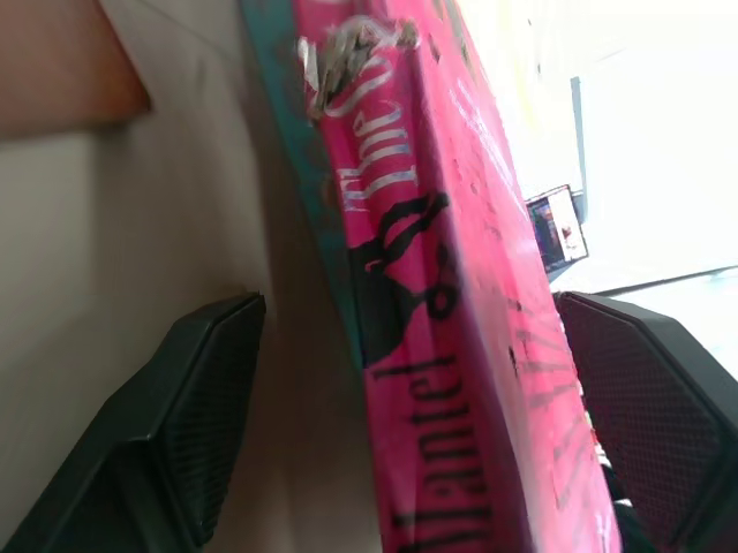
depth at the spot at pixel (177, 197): 0.090 m
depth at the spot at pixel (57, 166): 0.072 m
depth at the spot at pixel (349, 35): 0.081 m
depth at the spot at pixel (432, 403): 0.064 m
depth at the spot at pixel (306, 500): 0.094 m
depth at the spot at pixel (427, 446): 0.064 m
